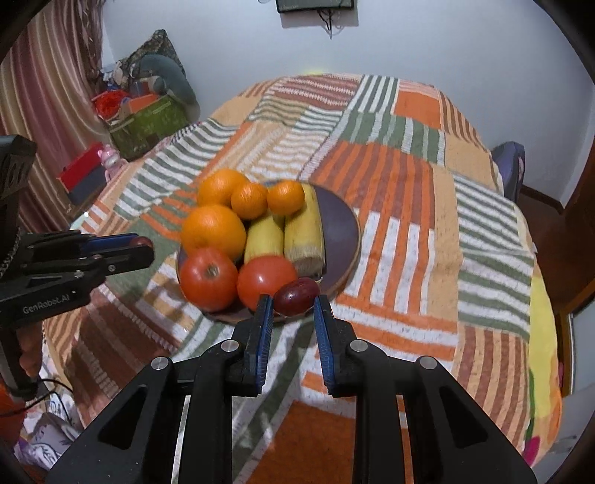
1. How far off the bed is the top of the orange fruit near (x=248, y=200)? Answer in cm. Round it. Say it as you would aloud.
six centimetres
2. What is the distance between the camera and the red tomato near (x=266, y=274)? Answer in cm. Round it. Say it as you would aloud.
sixteen centimetres
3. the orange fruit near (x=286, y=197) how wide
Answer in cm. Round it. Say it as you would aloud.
three centimetres
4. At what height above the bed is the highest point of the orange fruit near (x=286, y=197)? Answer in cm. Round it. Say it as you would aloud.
six centimetres
